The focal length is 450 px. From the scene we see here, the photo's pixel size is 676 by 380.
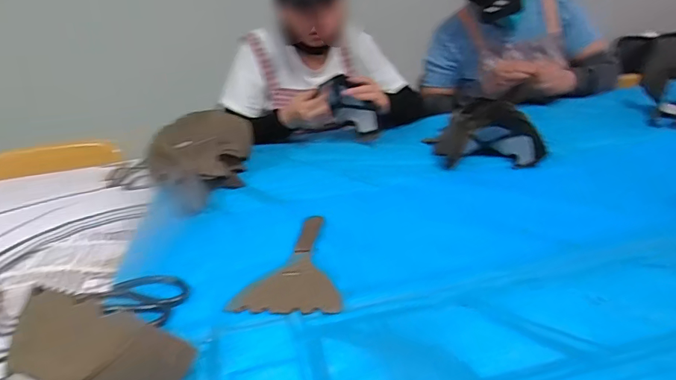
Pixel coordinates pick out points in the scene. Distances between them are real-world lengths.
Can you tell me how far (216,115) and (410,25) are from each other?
55.62 inches

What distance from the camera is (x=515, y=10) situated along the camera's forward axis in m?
0.926

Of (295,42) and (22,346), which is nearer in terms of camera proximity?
(22,346)

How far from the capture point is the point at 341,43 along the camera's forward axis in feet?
3.455

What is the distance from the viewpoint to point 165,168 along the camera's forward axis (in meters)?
0.785

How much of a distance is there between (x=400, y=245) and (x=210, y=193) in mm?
344

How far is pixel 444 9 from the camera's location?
1.792 m

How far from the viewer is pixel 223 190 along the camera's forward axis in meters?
0.764

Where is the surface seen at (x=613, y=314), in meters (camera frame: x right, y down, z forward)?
(0.249, 0.113, 0.408)

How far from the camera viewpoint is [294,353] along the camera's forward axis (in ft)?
1.359

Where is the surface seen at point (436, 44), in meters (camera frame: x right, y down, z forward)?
(0.248, -0.366, 1.138)

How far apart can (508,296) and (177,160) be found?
56.5 cm

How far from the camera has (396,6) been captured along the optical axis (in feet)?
6.430

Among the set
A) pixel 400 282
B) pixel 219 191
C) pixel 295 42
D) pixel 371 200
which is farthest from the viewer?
pixel 295 42

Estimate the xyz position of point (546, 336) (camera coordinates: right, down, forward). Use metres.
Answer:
(0.185, 0.130, 0.401)

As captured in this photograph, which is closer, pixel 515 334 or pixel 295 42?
pixel 515 334

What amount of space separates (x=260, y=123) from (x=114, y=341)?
716 millimetres

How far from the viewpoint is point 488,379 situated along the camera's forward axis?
36.6 centimetres

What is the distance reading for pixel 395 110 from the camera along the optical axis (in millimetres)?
1045

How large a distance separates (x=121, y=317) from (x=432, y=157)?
570 mm

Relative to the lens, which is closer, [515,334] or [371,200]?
[515,334]

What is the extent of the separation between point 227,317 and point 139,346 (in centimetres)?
12.1

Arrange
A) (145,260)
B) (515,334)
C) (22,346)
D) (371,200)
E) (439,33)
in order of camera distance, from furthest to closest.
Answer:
(439,33)
(371,200)
(145,260)
(515,334)
(22,346)
